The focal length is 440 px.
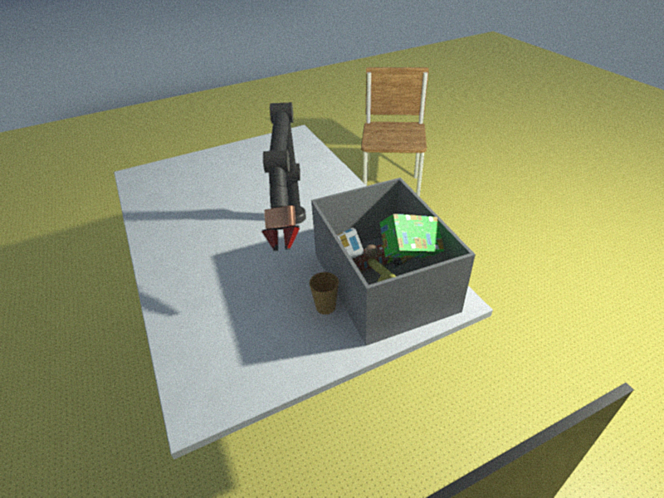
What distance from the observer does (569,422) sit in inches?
34.22

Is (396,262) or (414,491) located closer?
(396,262)

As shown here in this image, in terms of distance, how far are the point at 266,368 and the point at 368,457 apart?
0.986 metres

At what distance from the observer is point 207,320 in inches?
50.05

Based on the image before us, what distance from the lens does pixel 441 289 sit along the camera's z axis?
115.1cm

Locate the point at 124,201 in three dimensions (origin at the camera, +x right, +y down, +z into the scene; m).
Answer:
(-0.822, -0.189, 1.756)

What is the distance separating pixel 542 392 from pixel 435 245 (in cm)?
131.1

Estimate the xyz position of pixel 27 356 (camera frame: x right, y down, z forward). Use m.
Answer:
(-1.612, 0.570, 2.346)

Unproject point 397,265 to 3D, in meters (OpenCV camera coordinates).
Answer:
(0.205, 0.051, 1.392)

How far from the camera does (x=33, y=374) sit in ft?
7.407

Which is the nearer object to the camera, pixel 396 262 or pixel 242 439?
pixel 396 262

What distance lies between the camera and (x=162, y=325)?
126.4 centimetres

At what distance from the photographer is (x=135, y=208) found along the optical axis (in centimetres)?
171.4

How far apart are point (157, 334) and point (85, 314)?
162.3cm

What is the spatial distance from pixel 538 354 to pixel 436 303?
1348mm

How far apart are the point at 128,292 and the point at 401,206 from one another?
195.7 centimetres

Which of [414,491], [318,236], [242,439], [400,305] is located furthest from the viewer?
[242,439]

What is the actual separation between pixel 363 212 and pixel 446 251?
31.5 cm

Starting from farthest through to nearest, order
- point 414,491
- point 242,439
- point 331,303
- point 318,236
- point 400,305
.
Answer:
point 242,439, point 414,491, point 318,236, point 331,303, point 400,305

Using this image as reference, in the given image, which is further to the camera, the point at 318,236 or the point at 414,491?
the point at 414,491

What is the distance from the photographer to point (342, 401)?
6.811 ft

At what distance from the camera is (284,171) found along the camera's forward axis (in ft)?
3.852

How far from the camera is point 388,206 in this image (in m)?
1.442
